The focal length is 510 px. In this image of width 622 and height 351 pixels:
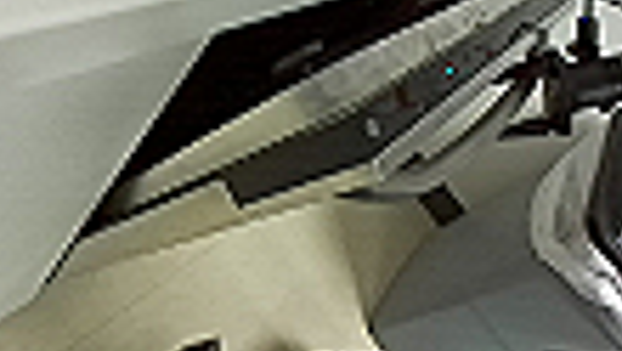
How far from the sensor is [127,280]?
1.060 meters

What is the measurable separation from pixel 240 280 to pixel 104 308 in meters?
0.315

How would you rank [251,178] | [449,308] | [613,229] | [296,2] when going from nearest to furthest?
[296,2]
[251,178]
[613,229]
[449,308]

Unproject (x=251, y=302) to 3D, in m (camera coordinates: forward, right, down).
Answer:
(1.207, -0.139, 0.294)

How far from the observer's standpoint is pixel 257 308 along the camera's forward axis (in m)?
1.207

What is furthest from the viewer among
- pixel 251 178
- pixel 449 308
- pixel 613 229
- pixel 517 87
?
pixel 449 308

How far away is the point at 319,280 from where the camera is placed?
4.431 feet

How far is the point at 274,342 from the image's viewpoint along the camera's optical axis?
3.915ft

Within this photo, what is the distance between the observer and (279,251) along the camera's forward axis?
51.89 inches

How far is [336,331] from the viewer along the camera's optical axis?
4.294 ft

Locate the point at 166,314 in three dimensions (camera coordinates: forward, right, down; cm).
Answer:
(107.6, -30.0, 28.7)

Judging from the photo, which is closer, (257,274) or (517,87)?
(517,87)

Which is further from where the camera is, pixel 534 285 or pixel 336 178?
pixel 534 285

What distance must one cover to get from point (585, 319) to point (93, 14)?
984 mm

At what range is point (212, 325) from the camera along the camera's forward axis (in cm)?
112.4

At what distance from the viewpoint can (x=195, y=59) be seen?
0.965 feet

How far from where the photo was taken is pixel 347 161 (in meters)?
0.309

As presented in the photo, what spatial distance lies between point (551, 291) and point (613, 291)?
0.383 ft

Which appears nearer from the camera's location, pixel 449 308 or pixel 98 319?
pixel 98 319

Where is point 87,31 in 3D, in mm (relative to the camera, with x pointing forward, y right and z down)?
(185, -83, -54)

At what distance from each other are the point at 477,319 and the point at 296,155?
3.032 ft

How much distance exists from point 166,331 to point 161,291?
8.2 centimetres

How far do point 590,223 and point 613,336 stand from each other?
192 mm
